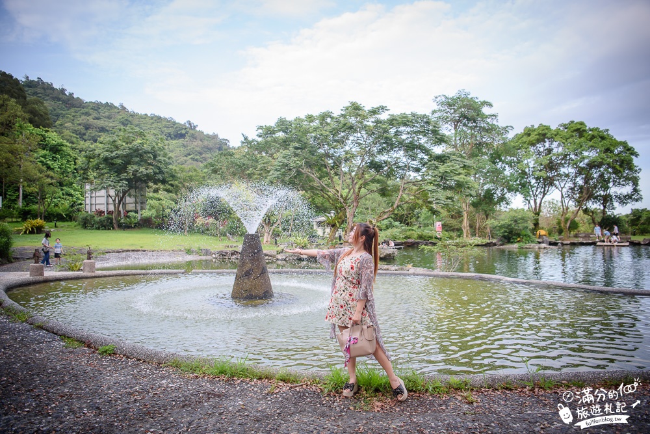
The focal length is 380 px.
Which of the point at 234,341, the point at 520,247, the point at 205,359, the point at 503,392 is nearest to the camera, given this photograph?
the point at 503,392

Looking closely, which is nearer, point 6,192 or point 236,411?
point 236,411

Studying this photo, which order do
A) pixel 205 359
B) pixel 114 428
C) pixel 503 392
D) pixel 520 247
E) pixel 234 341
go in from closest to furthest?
pixel 114 428
pixel 503 392
pixel 205 359
pixel 234 341
pixel 520 247

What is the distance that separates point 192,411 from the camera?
11.3ft

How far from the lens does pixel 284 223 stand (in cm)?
3023

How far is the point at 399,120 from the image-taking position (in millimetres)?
23016

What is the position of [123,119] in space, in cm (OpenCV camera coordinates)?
(-2989, -1444, 5684)

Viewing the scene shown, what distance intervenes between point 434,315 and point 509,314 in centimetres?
150

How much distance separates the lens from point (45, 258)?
1536cm

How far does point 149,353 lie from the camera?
4.81m

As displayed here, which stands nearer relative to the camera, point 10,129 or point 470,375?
point 470,375

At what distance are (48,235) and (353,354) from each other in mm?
16069

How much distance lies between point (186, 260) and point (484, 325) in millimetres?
15664

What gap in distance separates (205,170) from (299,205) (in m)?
12.9

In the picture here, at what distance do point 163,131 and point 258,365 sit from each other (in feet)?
223

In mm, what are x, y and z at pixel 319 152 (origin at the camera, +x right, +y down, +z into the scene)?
(-357, -4163, 24828)

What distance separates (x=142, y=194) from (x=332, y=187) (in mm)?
22987

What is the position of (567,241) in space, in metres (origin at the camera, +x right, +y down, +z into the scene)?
(22.06, 2.19, 34.88)

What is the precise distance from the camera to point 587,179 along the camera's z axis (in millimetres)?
38938

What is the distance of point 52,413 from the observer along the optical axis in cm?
337

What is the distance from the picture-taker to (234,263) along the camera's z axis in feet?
60.8

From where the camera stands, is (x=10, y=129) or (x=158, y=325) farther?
(x=10, y=129)

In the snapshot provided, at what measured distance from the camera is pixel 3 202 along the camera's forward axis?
3123 centimetres
